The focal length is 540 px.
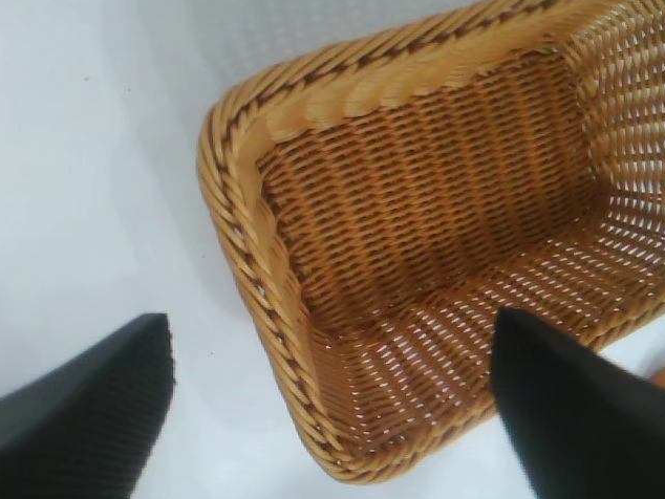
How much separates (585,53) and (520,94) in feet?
0.148

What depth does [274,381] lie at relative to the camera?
316mm

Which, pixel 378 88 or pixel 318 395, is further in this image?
pixel 378 88

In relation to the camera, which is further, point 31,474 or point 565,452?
point 565,452

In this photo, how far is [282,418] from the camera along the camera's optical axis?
32.5 centimetres

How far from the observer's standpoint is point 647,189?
33.4cm

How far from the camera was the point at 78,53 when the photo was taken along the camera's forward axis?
0.258m

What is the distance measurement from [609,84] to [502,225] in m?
0.104

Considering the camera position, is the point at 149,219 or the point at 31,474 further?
the point at 149,219

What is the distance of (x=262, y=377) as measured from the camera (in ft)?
1.030

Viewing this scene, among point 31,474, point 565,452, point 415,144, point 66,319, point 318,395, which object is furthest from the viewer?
point 415,144

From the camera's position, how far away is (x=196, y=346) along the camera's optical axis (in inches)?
11.74

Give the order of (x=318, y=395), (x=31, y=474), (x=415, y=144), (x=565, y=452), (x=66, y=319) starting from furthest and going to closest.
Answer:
(x=415, y=144) → (x=66, y=319) → (x=318, y=395) → (x=565, y=452) → (x=31, y=474)

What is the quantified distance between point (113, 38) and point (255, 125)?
102mm

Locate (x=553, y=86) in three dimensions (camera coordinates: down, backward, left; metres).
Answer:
(-0.101, -0.335, -0.137)

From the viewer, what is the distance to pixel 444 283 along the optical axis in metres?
0.340

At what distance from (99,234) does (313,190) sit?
0.111 metres

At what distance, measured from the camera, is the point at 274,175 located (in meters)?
0.289

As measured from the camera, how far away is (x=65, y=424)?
80 mm

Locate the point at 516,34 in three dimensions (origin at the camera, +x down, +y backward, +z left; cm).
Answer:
(-10.8, -26.9, -9.2)

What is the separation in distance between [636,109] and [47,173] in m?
0.323

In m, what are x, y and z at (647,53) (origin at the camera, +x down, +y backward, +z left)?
(-0.108, -0.297, -0.174)

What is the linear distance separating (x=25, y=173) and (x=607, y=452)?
266 mm
